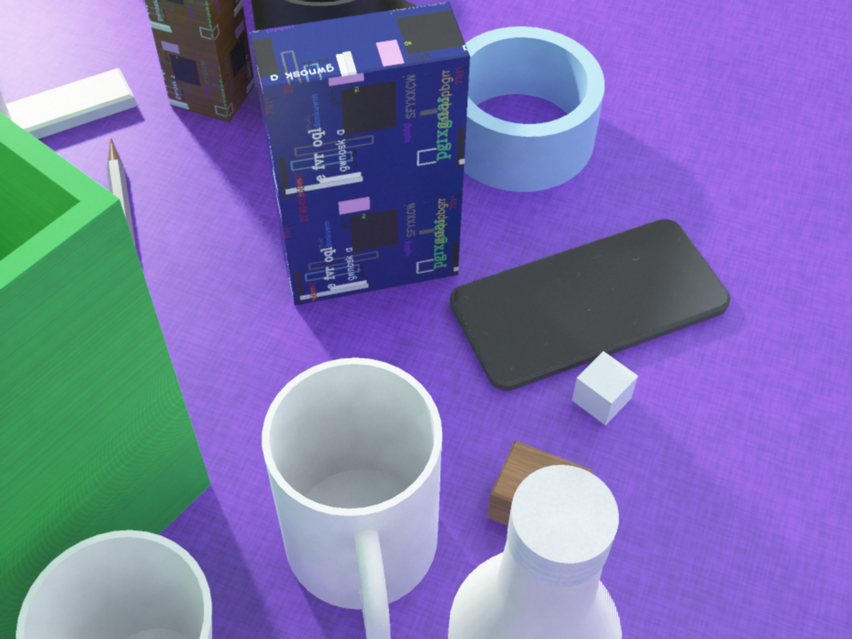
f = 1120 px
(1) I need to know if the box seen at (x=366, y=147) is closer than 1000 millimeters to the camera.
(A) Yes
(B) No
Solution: A
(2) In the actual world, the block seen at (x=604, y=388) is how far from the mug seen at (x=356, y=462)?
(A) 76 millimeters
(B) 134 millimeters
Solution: B
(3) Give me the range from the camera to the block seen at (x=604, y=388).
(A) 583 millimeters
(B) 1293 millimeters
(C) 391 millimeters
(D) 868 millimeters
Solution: A
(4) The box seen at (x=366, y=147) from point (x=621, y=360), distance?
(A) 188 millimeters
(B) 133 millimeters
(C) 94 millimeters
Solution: A
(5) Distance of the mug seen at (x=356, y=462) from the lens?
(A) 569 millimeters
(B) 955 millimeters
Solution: A
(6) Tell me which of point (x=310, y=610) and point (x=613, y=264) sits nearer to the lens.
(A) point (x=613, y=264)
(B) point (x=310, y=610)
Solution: B
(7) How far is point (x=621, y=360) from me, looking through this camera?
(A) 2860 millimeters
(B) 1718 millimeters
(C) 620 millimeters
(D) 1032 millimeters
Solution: C
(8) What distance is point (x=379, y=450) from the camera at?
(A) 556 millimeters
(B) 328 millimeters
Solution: A
